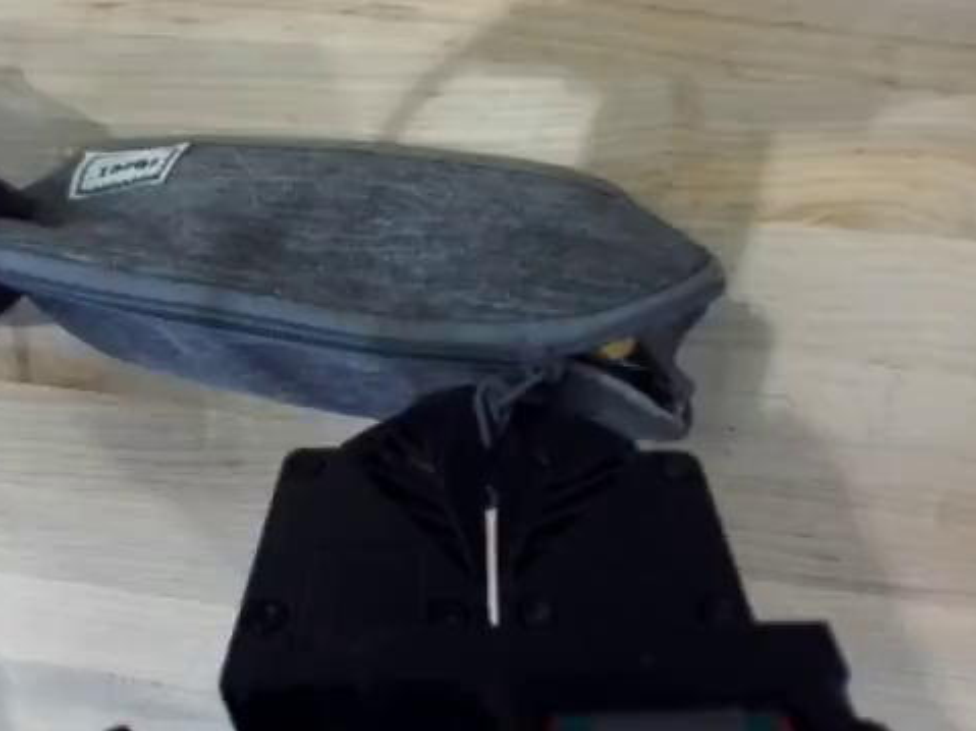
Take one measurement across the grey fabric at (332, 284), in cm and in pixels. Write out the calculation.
True size ≈ 8.3 cm
Edge pixels: (318, 406), (349, 145)
Apparent size = √((349 - 318)² + (406 - 145)²) = 263 px
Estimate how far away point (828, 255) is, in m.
0.255
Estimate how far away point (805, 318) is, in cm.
26.1
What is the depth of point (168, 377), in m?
0.297
